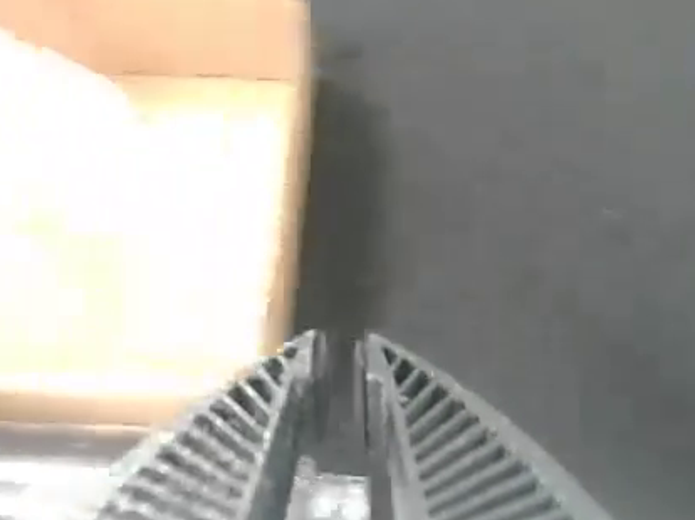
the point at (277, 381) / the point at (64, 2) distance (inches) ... 8.0
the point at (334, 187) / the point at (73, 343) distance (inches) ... 4.0
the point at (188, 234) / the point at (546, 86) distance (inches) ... 5.6
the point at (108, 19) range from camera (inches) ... 10.7
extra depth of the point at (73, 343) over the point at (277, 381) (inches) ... 5.0
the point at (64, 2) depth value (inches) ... 10.6
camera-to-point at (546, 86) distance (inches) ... 11.1
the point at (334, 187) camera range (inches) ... 10.7
